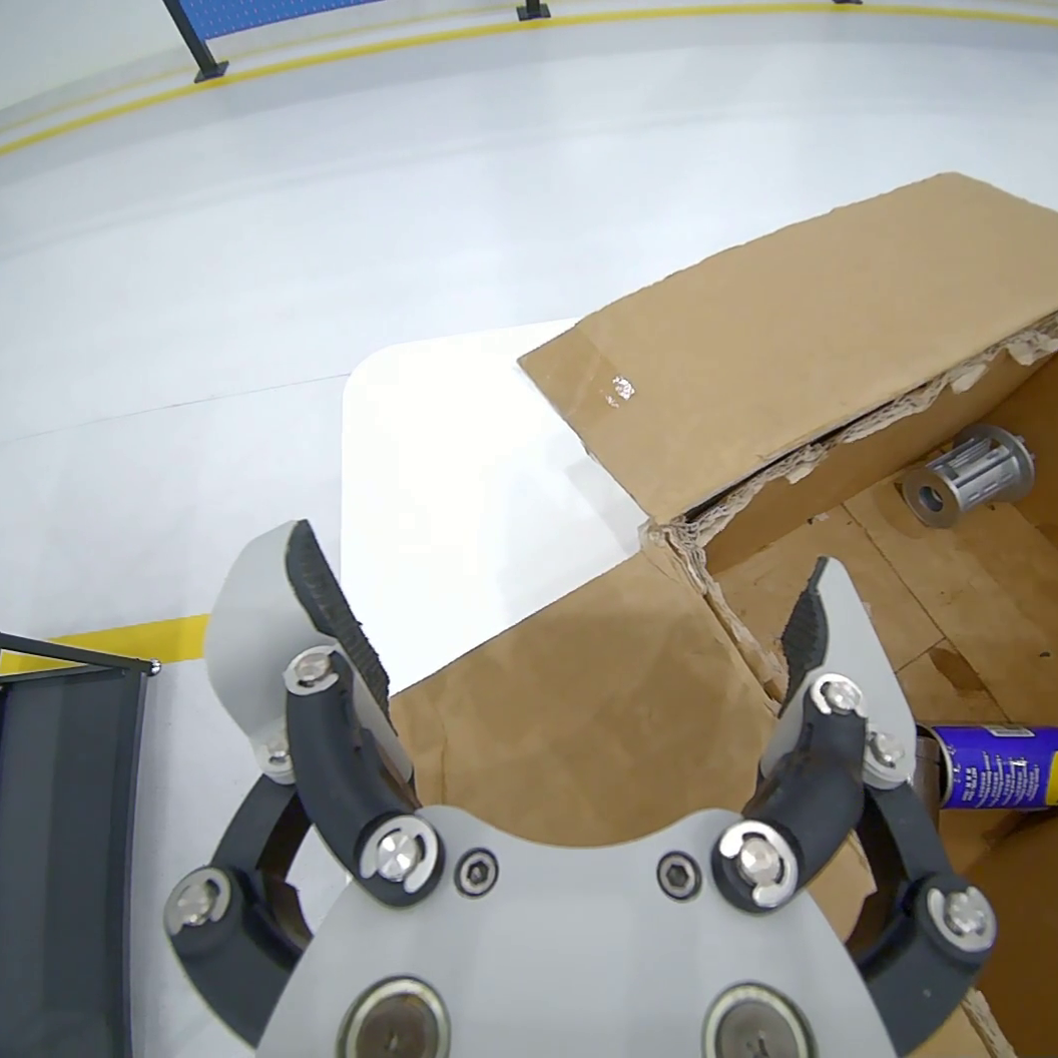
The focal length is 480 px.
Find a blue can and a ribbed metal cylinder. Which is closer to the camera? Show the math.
Blue can: at (1013, 768), depth: about 23.1 cm
Ribbed metal cylinder: at (968, 481), depth: about 28.9 cm
Depths: 23.1 < 28.9
Closer: blue can
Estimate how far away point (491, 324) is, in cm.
129.6
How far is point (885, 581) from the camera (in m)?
0.312
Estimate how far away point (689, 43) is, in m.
1.774
